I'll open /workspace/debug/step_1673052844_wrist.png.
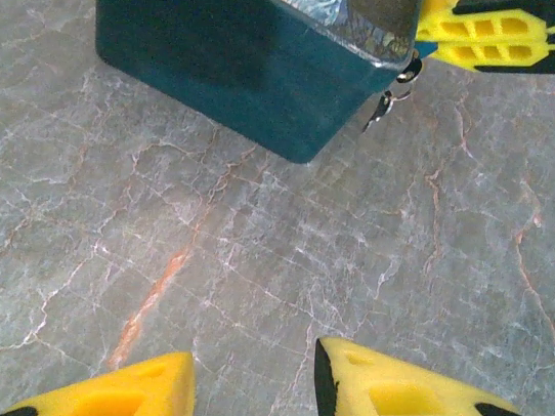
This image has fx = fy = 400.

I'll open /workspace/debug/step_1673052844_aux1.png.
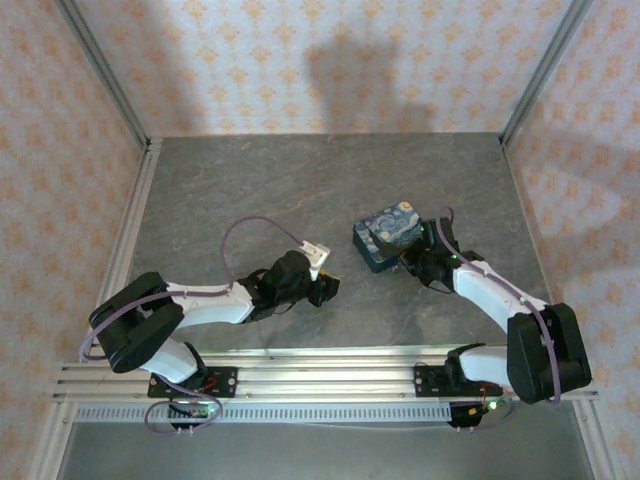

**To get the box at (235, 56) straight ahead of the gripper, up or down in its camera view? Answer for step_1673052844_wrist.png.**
Up.

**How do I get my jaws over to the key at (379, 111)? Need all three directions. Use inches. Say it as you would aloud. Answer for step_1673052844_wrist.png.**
Three inches to the right, one inch up, six inches forward.

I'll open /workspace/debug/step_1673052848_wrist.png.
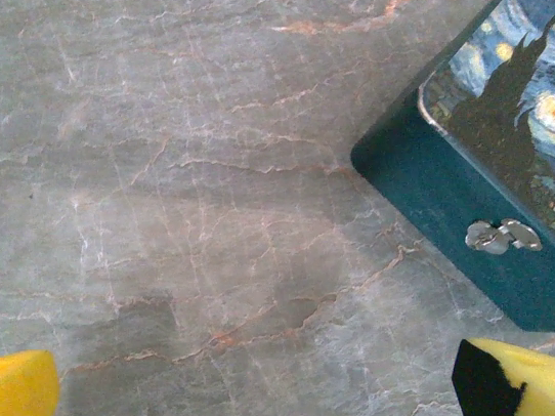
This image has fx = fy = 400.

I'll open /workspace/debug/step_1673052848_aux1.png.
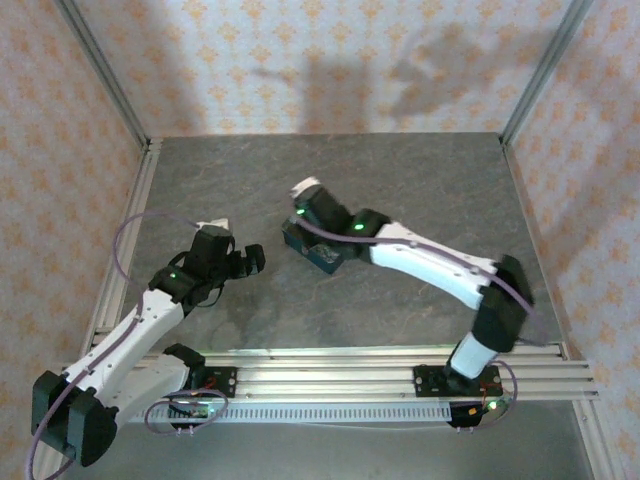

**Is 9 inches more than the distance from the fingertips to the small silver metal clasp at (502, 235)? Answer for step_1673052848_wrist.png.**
Yep.

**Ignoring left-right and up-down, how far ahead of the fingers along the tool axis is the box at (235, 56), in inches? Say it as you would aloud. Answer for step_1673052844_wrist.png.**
Four inches.

